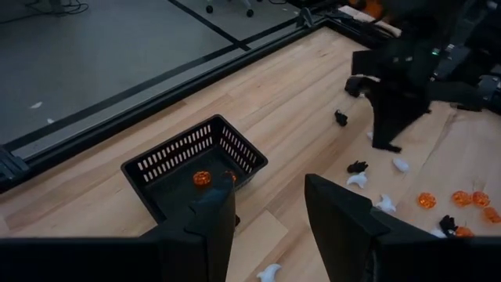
Looking at the front of a transparency of this image, is the white ghost at 272,269 on the left or right of the orange rounded decoration at 427,200? left
If a tracker's offset is estimated x minus true x (rightward positive), and it put the estimate on the orange rounded decoration at 427,200 when the truth was the white ghost at 272,269, is the offset positive or negative? positive
